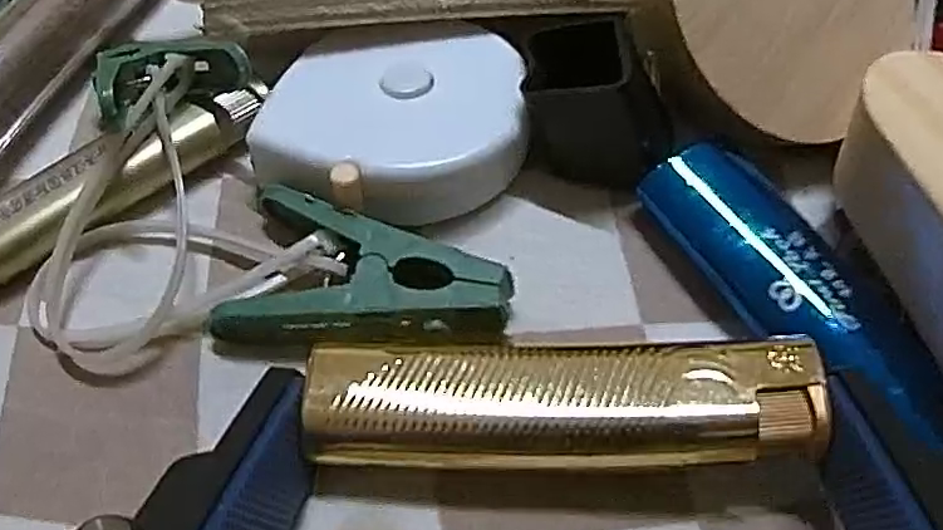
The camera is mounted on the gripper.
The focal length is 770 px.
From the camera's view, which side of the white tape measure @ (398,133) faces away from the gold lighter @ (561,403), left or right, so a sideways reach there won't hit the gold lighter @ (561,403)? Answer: Left
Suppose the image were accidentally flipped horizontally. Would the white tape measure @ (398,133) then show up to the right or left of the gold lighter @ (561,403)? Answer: Right
